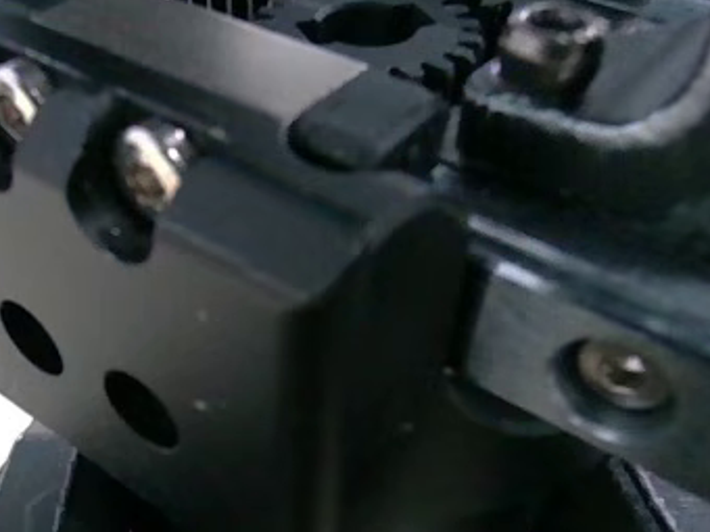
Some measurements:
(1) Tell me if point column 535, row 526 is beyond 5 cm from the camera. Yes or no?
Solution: yes
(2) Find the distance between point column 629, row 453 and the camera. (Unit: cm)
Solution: ~5 cm
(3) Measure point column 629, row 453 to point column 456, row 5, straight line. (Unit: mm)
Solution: ~35 mm
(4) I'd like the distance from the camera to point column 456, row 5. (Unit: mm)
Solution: ~64 mm
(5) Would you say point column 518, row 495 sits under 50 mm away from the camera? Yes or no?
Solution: no
